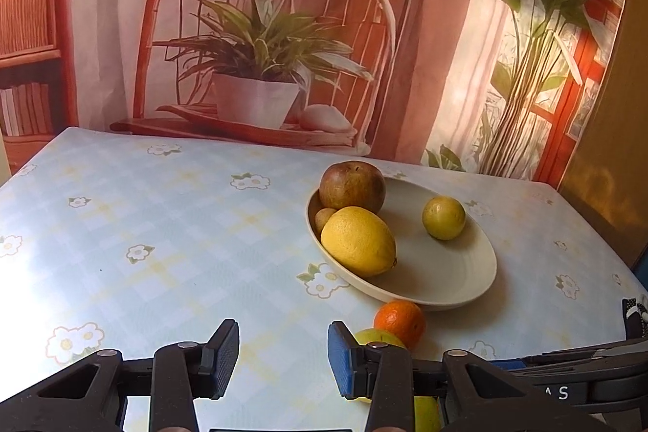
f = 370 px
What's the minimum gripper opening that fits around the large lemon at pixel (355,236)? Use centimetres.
6.3 cm, roughly.
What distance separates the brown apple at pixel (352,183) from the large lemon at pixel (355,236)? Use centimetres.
About 7.1 cm apart.
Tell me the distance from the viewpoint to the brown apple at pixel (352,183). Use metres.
Close to 0.329 m.
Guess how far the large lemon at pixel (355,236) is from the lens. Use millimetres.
Close to 279 mm.
